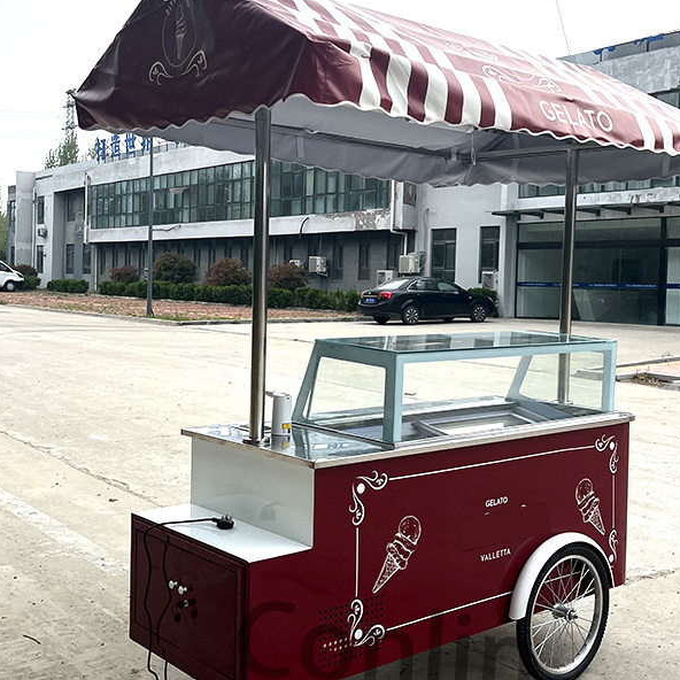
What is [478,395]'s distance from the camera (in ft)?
15.5

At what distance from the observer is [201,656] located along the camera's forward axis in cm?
318

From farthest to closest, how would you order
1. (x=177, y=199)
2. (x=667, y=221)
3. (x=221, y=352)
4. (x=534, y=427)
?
(x=177, y=199), (x=667, y=221), (x=221, y=352), (x=534, y=427)

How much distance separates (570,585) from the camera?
3897 millimetres

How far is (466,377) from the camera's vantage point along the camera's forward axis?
19.4 ft

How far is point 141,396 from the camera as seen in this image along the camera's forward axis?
420 inches

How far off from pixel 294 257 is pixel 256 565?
125 ft

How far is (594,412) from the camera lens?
13.7 feet

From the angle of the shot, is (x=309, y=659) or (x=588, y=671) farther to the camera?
(x=588, y=671)

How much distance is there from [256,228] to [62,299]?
39.3m

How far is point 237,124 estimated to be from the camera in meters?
4.40

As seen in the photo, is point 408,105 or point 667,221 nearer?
point 408,105

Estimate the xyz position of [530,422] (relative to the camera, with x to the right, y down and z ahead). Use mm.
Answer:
(835, 361, 4099)

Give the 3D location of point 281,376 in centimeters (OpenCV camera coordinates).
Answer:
(-80, 50, 1304)

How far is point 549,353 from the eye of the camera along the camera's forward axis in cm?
397

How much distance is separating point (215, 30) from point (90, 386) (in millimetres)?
8736

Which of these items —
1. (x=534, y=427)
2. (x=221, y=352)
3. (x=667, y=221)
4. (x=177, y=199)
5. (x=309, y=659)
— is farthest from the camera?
(x=177, y=199)

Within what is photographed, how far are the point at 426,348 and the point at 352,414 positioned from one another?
50 centimetres

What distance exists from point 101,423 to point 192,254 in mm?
40115

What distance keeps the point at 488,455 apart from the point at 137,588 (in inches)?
55.4

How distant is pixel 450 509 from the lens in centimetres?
349

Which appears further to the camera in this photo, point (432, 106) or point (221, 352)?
point (221, 352)

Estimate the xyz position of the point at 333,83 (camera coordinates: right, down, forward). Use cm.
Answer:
(-2, -82, 298)
